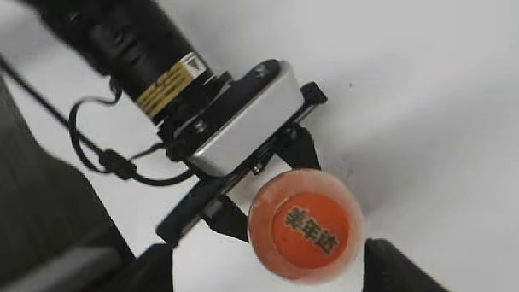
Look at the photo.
[INFO] fingers to the cap at pixel x=307, y=223 forward along the tool axis: 0.041 meters.
[INFO] the cap at pixel x=307, y=223 side relative to gripper (left/right): Right.
